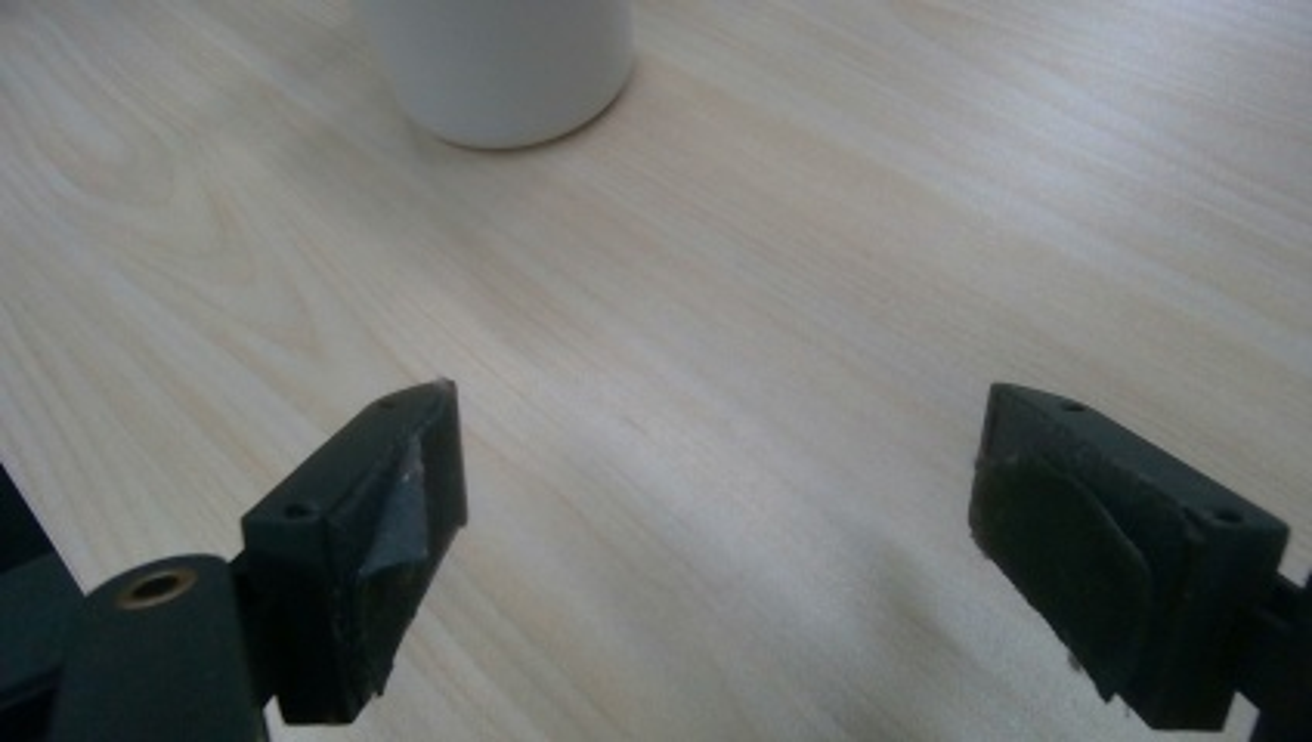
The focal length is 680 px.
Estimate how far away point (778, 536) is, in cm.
12.9
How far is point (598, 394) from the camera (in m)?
0.147
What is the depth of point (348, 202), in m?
0.182
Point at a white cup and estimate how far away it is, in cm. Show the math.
Location: (509, 69)
Opposite edges: (388, 74), (626, 74)
Size in pixels = 626 − 388 = 238 px
True size ≈ 6.3 cm
Distance = focal length × true size / size in pixels = 680 × 6.3 / 238 = 18.0 cm
